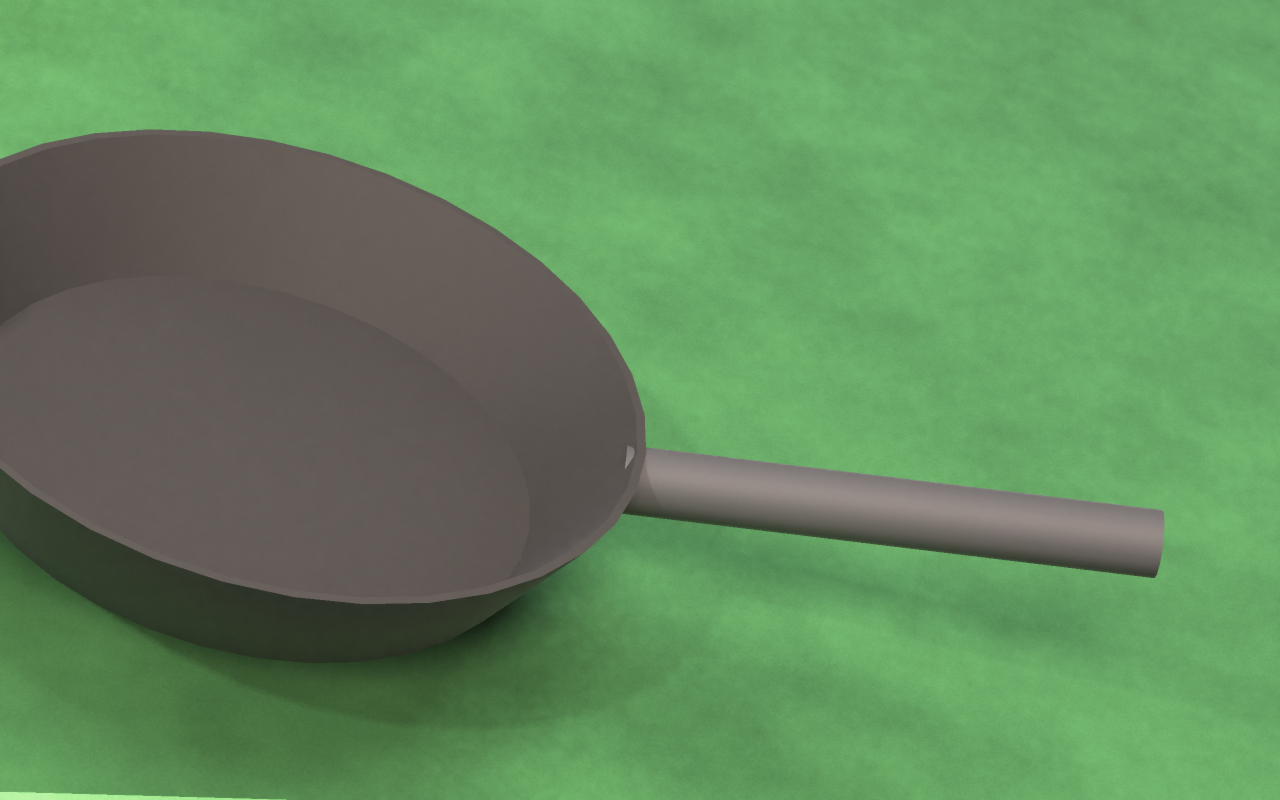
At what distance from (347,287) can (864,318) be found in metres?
0.21

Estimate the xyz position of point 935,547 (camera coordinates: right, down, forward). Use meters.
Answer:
(0.094, 0.047, 1.242)

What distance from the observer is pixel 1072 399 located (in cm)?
142.5

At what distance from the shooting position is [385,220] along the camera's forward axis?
52.11 inches

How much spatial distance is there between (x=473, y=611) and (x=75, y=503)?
13.0cm

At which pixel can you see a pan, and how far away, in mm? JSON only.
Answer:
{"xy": [363, 411], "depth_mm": 1284}

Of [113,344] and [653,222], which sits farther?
[653,222]

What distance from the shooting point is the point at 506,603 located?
1202 mm

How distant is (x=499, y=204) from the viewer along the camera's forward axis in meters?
1.42

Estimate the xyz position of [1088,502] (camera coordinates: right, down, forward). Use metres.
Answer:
(0.143, 0.033, 1.245)

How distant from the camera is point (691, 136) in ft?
4.90

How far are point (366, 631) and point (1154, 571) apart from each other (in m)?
0.26

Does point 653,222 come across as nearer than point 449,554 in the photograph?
No

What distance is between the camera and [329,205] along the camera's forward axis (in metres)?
1.32

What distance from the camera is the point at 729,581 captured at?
4.186 feet

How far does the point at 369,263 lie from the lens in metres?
1.32

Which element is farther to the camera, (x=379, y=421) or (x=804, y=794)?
(x=379, y=421)

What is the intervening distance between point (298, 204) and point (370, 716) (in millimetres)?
225
